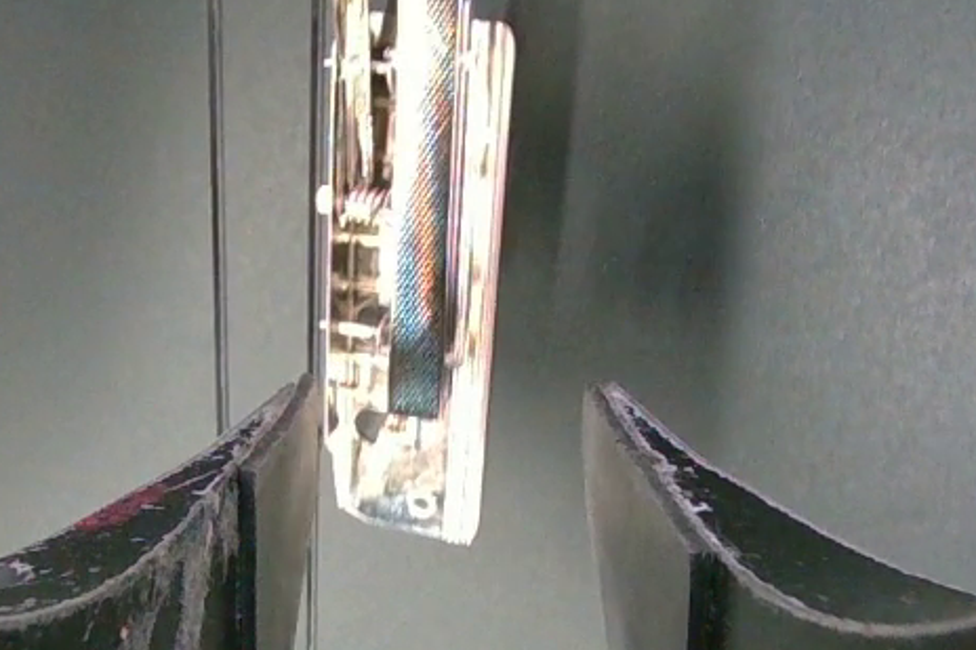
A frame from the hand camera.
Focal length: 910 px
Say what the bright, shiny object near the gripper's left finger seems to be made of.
It seems to be made mostly of clear plastic or shiny metal.
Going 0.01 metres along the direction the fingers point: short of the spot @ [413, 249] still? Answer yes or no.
yes
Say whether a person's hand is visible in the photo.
No, there's no hand in view.
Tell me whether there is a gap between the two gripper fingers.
Yes, the two fingers are apart with open space between them.
